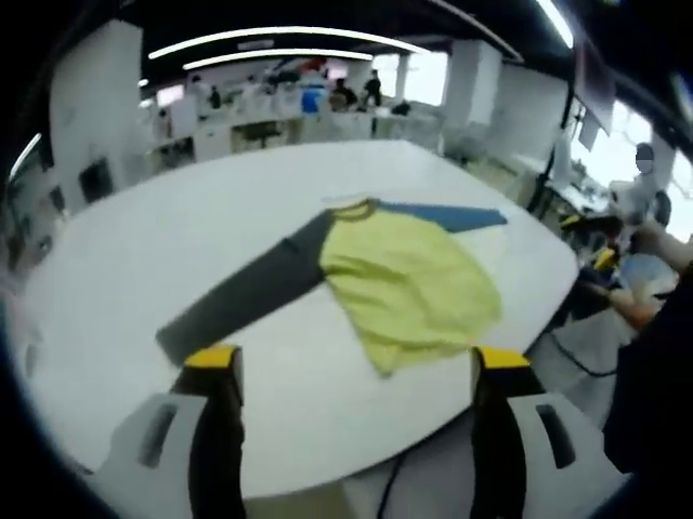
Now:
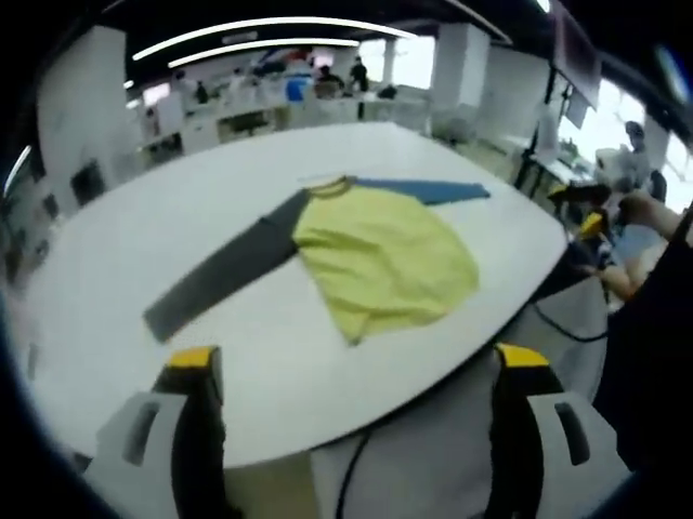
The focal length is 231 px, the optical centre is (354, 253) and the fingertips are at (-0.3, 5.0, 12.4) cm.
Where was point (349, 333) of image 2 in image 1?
[381, 366]
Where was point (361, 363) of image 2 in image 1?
[391, 395]
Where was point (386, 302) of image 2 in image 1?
[415, 334]
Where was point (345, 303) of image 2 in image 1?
[376, 335]
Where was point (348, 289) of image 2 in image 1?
[377, 320]
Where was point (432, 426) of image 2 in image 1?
[456, 454]
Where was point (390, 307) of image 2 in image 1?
[420, 339]
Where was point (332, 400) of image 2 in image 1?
[364, 433]
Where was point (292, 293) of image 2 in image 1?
[321, 323]
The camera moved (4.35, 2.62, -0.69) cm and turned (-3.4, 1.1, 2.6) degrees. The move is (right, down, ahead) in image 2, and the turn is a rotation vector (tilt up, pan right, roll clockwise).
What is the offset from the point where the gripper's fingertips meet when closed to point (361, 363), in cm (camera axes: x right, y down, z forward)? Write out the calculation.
Same point in image 1: (391, 395)
Lens distortion: too large to triangulate
Depth ≈ 27.3 cm
Right of the camera ≈ 0.8 cm
Down from the camera ≈ 14.3 cm
Offset = (right, down, depth) - fingertips = (0.8, 14.3, 27.3) - (-0.3, 5.0, 12.4) = (1.1, 9.3, 14.9) cm
Is that point where the fingertips would close? no
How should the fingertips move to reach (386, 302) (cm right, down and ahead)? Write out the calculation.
Same point in image 1: (415, 334)
Lens distortion: too large to triangulate
Depth ≈ 33.9 cm
Right of the camera ≈ 4.7 cm
Down from the camera ≈ 7.4 cm
Offset = (right, down, depth) - fingertips = (4.7, 7.4, 33.9) - (-0.3, 5.0, 12.4) = (5.0, 2.4, 21.5) cm
Is that point where the fingertips would close? no
